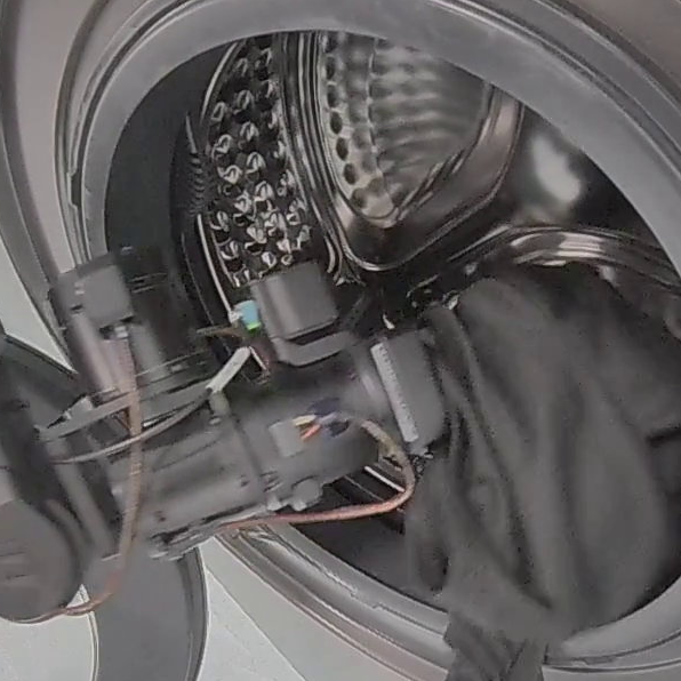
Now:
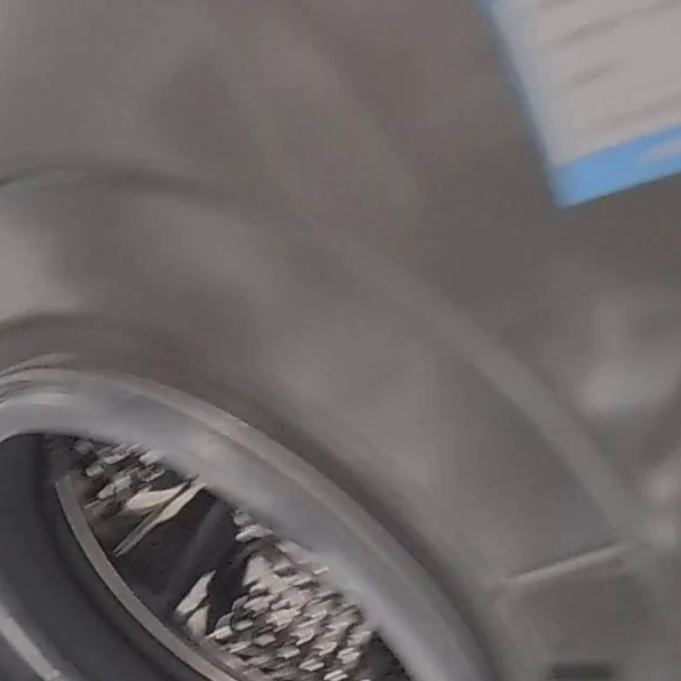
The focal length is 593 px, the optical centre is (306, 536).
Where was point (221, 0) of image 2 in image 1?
out of view
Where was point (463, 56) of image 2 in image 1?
out of view
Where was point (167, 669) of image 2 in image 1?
hidden
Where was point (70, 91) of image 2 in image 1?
out of view
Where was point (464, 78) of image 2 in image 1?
out of view
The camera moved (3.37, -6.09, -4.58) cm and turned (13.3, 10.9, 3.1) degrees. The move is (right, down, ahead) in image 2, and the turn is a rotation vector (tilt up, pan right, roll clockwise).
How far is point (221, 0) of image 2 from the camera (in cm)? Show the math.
Match in image 1: out of view, so can't triangulate
Estimated depth ≈ 8.5 cm
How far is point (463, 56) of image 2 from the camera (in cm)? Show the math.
Match in image 1: out of view, so can't triangulate
Estimated depth ≈ 7.7 cm
